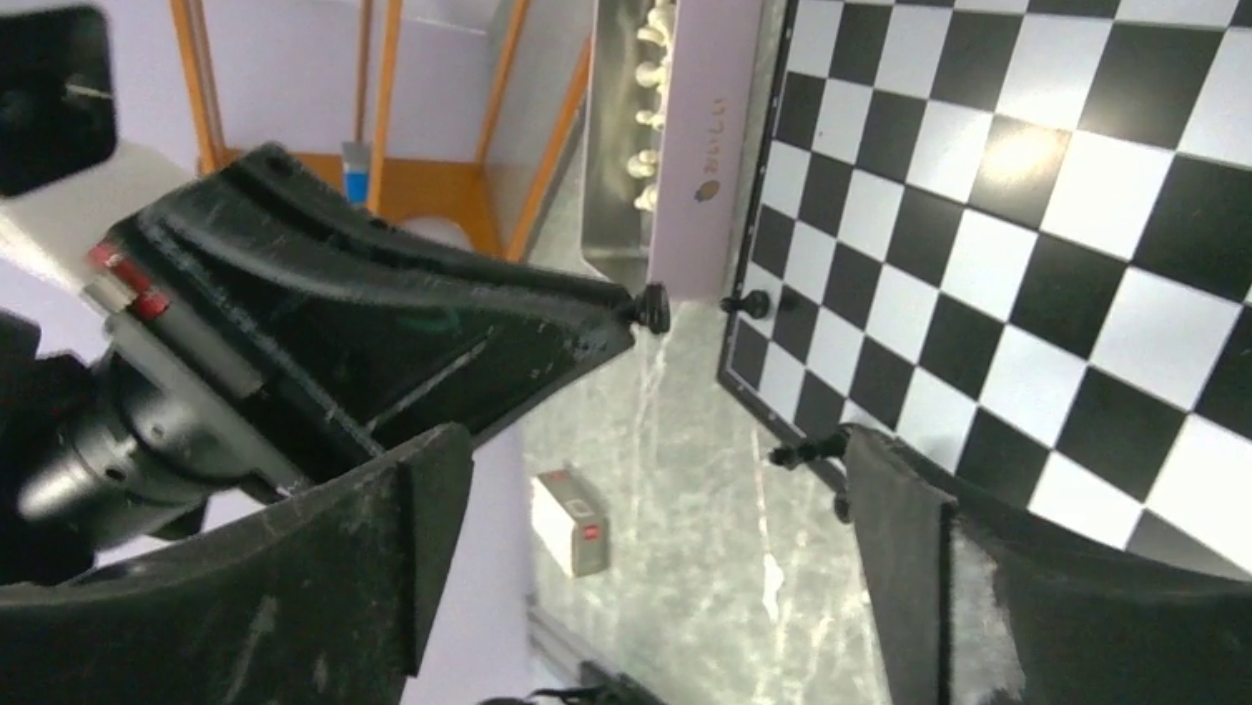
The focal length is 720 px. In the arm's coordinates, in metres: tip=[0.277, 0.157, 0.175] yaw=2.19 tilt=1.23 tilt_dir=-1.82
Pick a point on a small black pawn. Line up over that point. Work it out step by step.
Small black pawn: at (754, 303)
Going straight down, the gripper lands at: (1098, 395)
Gap right in the picture: about -0.177 m
Gap up in the picture: about 0.027 m
Picture right, in the arm's axes = (cos(yaw), sin(yaw)) = (cos(2.19), sin(2.19)) = (-0.580, 0.814)
Picture up, in the arm's axes = (-sin(yaw), cos(yaw)) = (-0.814, -0.580)
Move = gap right * picture right + gap up * picture up = -0.177 * (-0.580, 0.814) + 0.027 * (-0.814, -0.580) = (0.081, -0.160) m
New position = tip + move = (0.277, 0.157) + (0.081, -0.160) = (0.358, -0.003) m
Length of the move = sqrt(0.081^2 + (-0.160)^2) = 0.179 m
Lined up already (within 0.02 m)? 0.179 >= 0.02, so no
